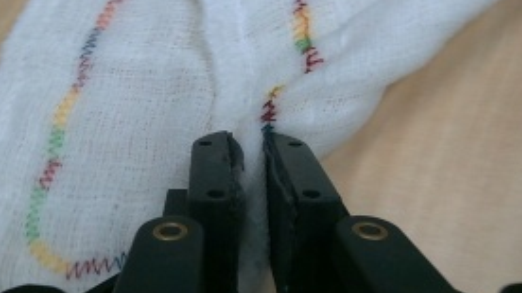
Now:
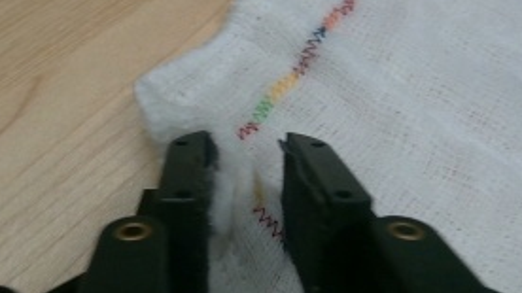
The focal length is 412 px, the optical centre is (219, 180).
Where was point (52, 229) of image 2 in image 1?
out of view
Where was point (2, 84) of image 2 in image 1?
out of view
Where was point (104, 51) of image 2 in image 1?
out of view
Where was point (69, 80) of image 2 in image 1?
out of view
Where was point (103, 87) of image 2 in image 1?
out of view
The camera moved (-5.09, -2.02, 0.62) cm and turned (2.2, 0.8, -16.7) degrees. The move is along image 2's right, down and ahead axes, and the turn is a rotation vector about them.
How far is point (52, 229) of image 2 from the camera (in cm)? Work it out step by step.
Match in image 1: out of view, so can't triangulate
Estimated depth: about 10.5 cm
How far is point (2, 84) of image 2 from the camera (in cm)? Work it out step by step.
Match in image 1: out of view, so can't triangulate
Estimated depth: about 12.0 cm
